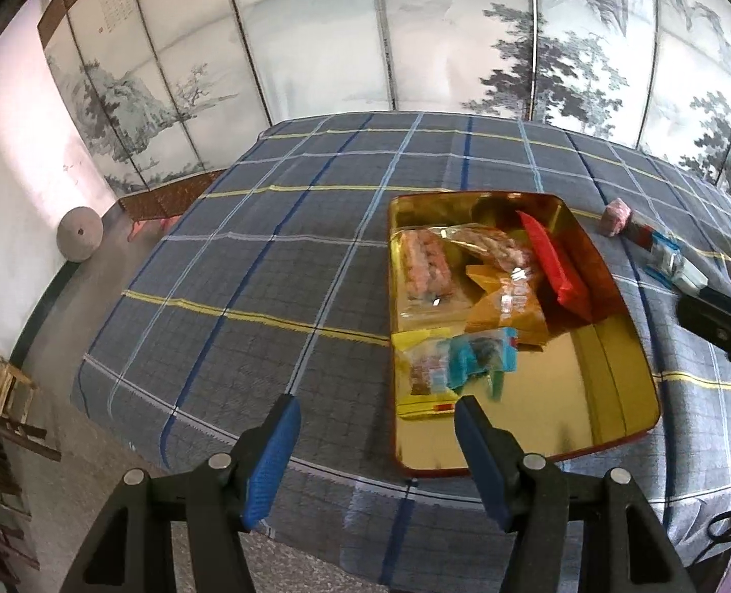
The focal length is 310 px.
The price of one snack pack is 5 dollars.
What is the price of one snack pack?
5 dollars
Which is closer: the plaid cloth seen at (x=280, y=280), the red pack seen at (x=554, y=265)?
The red pack.
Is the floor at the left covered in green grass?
No, the floor there is bare and brownish grey.
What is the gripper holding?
Nothing
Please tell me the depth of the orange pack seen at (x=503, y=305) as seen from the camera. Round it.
21 cm.
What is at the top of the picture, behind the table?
Panels with painted trees
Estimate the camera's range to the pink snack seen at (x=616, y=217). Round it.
26 cm.
